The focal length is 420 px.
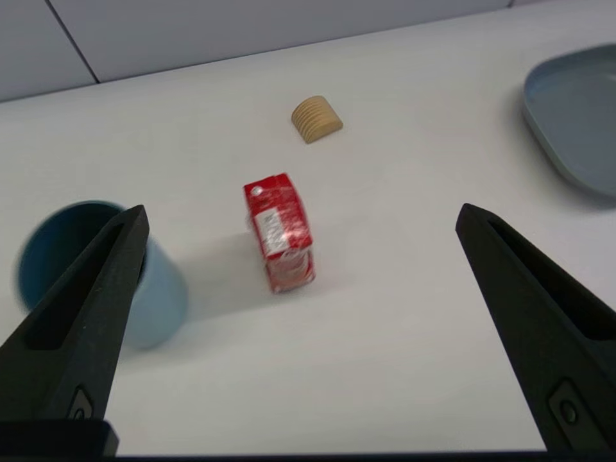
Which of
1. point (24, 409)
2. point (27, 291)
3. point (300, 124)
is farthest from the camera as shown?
point (300, 124)

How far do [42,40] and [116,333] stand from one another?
345 mm

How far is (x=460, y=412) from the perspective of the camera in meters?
0.284

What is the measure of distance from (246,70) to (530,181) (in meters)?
0.272

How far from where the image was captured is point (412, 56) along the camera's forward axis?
0.410m

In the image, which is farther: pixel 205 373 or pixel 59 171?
pixel 59 171

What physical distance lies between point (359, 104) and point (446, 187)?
109 millimetres

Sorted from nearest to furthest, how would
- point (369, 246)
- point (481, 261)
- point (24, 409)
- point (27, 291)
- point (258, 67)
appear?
point (24, 409)
point (481, 261)
point (27, 291)
point (369, 246)
point (258, 67)

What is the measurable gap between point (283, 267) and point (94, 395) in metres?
0.179

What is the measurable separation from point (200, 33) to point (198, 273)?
21.5 centimetres

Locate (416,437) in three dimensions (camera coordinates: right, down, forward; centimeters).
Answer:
(7.1, 13.7, 27.6)

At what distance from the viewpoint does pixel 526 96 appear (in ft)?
1.227

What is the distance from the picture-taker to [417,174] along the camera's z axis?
0.358 meters

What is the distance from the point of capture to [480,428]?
0.920 feet

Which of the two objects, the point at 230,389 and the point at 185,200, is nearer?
the point at 230,389

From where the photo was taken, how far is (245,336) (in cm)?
29.8

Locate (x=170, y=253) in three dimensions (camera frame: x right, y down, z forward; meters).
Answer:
(-0.109, 0.018, 0.321)

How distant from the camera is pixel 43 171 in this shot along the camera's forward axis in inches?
13.58

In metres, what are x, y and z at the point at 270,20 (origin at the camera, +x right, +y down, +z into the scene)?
(-0.034, -0.190, 0.372)

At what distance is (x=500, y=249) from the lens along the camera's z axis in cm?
10.3

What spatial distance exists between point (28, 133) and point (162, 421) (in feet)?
0.931

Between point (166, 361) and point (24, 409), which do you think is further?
point (166, 361)

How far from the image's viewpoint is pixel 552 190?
357 mm
